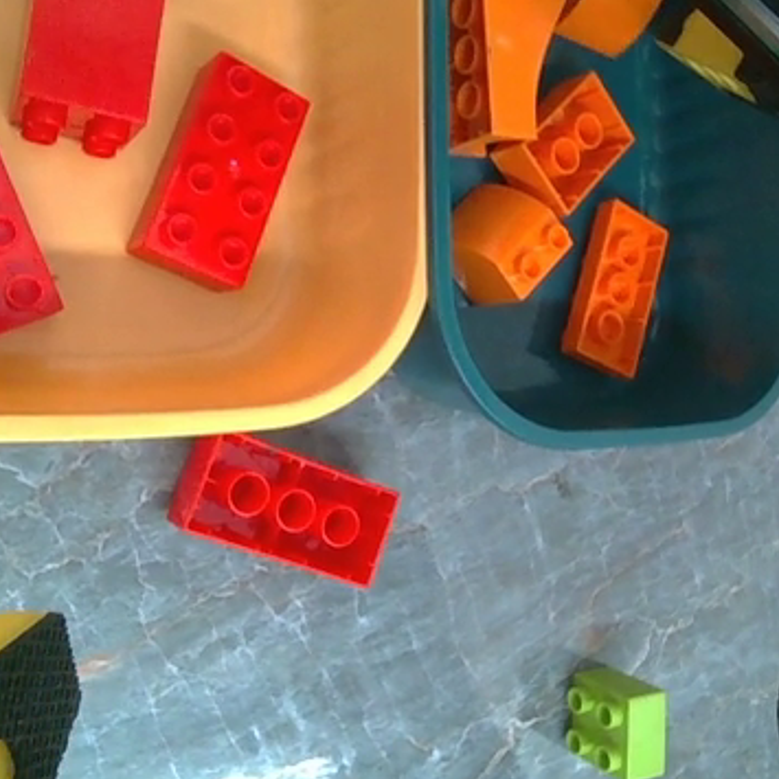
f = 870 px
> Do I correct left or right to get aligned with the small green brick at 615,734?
Pretty sure it's right.
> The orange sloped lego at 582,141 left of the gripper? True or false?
false
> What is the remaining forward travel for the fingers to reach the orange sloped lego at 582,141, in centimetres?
25.2 cm ahead.
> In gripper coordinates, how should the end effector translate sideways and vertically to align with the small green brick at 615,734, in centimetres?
You'd move 6.9 cm right and 19.8 cm down.
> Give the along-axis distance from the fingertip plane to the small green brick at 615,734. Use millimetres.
About 153 mm along the axis.
